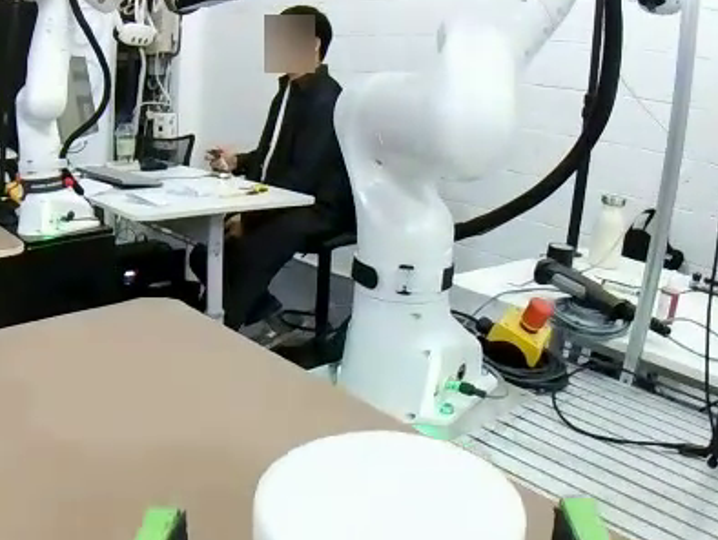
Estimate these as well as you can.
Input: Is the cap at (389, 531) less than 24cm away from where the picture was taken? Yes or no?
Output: yes
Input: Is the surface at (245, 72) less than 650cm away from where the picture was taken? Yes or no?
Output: yes
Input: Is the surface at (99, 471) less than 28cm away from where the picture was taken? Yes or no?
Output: no
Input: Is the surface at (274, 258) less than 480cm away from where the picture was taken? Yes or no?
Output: yes
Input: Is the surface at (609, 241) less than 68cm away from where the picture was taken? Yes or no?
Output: no
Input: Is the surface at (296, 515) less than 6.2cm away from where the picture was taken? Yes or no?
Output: no
